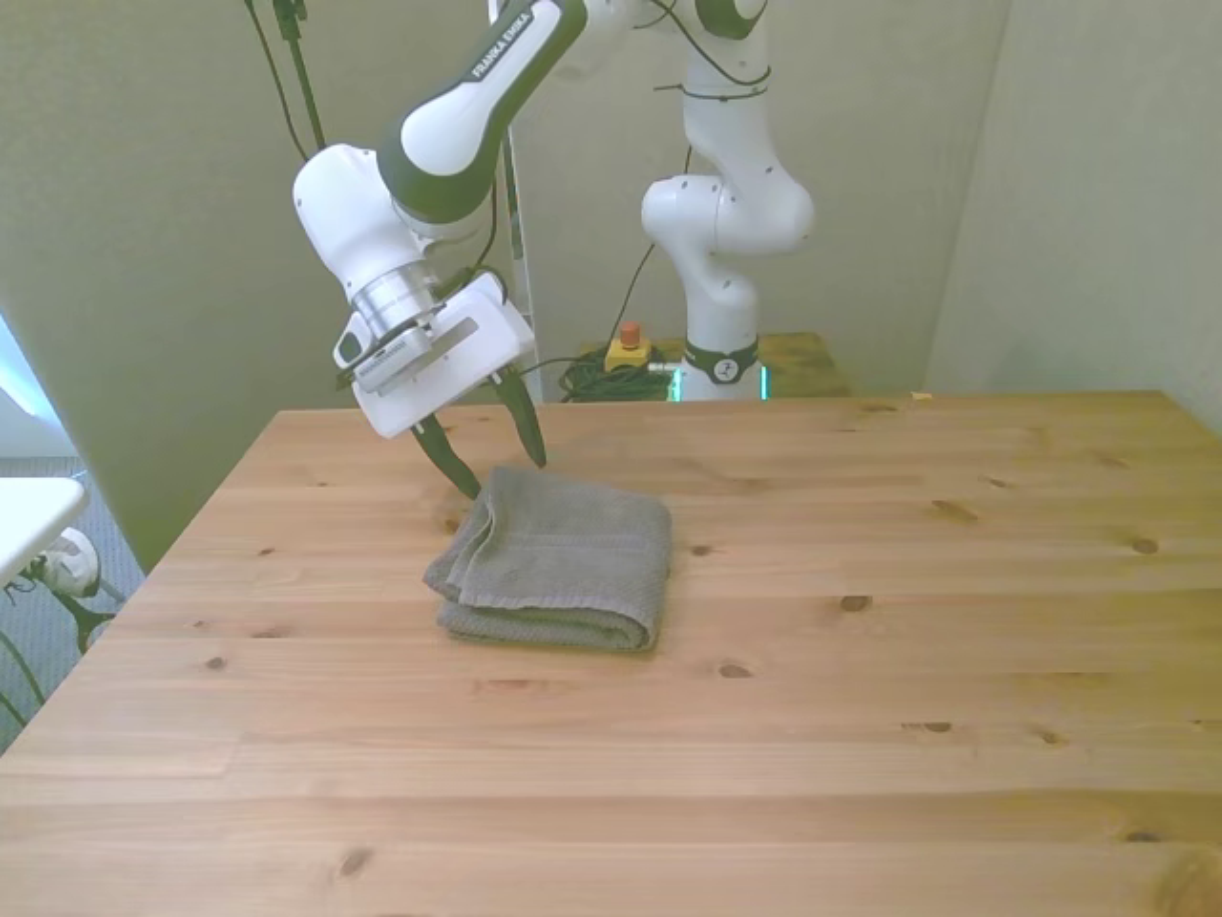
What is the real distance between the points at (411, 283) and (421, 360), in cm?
7.3
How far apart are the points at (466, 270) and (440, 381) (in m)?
0.108
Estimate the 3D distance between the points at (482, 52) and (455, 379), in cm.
28.2
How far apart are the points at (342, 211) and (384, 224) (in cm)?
3.7
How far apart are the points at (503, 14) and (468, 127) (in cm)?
11.8
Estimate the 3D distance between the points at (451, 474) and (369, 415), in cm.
10.2
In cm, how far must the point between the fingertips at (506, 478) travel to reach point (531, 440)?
5.5
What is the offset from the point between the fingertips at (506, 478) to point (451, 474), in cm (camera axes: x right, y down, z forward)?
-5.7, -0.4, 0.9
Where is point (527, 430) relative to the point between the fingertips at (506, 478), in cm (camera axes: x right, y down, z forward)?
2.4, -4.6, -3.2
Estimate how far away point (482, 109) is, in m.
0.631
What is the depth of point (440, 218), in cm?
64.1
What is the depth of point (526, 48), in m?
0.652
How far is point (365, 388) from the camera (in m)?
0.753
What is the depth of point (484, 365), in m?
0.699
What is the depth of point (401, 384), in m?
0.738
